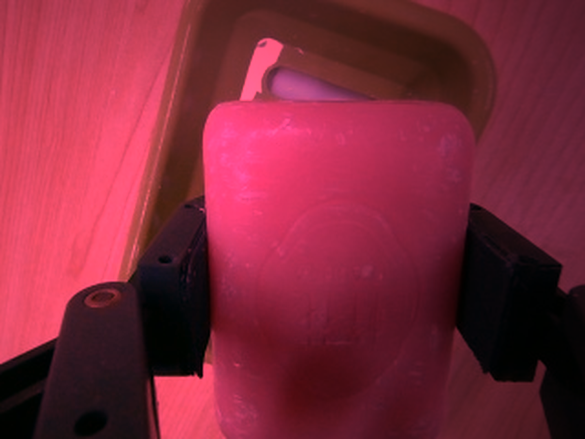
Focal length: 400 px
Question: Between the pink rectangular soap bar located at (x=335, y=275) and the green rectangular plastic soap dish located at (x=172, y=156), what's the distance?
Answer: approximately 3.0 in

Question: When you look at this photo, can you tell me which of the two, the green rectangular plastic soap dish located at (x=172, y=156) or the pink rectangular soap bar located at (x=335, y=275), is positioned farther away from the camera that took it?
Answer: the green rectangular plastic soap dish

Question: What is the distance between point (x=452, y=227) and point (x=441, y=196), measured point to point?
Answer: approximately 0.3 in

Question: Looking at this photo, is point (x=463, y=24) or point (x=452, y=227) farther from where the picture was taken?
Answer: point (x=463, y=24)

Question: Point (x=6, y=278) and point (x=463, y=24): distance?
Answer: approximately 8.4 in

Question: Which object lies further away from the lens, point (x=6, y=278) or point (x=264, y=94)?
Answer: point (x=6, y=278)

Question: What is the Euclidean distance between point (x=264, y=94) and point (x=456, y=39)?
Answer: approximately 2.6 in

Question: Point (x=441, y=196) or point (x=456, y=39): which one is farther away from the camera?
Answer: point (x=456, y=39)

